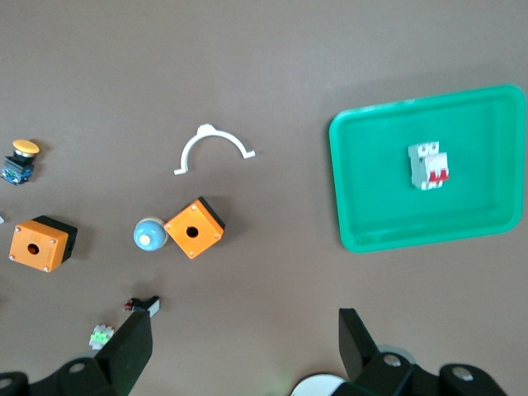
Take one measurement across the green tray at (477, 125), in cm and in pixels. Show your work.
Real size ≈ 26.4 cm
Opposite edges: (423, 98), (443, 241)
Size in pixels = sqrt((443 - 423)^2 + (241 - 98)^2) = 144 px
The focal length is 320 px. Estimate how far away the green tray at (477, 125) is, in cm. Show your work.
Distance from the camera = focal length * real size / size in pixels = 320 * 26.4 / 144 = 58.7 cm
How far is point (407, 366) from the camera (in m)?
0.101
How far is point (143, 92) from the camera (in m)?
0.567
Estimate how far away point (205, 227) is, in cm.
55.8
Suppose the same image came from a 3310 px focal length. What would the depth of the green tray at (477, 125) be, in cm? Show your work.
Distance from the camera = focal length * real size / size in pixels = 3310 * 26.4 / 144 = 606.8 cm
